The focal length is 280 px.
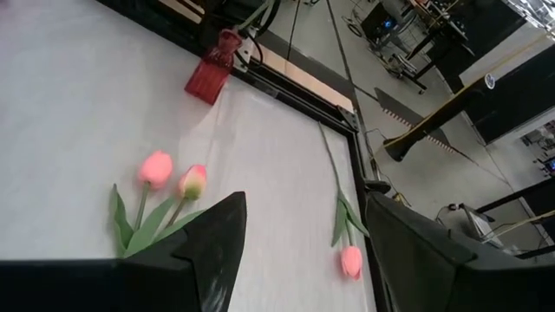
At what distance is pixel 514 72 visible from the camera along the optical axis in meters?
5.055

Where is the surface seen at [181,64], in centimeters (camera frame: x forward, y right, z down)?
(49.0, -17.6, -16.3)

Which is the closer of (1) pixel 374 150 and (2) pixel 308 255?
(2) pixel 308 255

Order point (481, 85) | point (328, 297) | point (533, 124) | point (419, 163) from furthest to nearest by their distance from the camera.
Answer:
1. point (533, 124)
2. point (419, 163)
3. point (481, 85)
4. point (328, 297)

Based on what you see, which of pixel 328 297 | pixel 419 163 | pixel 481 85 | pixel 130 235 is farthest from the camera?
pixel 419 163

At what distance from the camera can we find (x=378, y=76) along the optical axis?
411.2 cm

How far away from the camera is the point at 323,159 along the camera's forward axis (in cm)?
56.9

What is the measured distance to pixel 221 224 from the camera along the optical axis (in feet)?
0.249

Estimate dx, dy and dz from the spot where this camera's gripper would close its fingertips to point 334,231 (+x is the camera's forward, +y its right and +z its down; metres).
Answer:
(0.357, 0.077, 0.106)

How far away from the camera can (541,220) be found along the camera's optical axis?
3.626 m

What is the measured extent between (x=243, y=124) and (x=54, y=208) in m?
0.293

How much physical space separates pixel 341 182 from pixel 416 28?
5.466m

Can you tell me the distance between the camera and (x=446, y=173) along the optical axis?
351.3 cm

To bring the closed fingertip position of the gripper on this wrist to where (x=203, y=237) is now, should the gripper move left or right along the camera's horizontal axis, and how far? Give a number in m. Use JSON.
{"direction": "left", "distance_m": 0.030}

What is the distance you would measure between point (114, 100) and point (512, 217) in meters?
4.532

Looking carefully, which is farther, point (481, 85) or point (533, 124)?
point (533, 124)

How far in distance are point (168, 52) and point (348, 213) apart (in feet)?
1.396

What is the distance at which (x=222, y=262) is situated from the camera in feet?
0.249

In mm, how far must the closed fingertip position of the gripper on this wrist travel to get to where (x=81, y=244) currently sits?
259

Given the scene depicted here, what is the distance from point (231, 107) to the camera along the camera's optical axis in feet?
1.646

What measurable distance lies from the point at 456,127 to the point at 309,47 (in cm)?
337.9

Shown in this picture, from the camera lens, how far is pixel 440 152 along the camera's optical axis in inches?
152.19

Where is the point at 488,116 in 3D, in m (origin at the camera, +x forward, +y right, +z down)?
(5.241, 3.921, -0.771)

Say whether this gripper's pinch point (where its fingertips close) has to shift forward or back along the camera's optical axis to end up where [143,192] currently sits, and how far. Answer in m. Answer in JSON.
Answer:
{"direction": "forward", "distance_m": 0.204}

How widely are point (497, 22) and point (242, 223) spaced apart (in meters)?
6.490

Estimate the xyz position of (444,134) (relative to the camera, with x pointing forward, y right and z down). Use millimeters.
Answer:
(4321, 2532, -350)

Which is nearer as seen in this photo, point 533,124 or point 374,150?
point 374,150
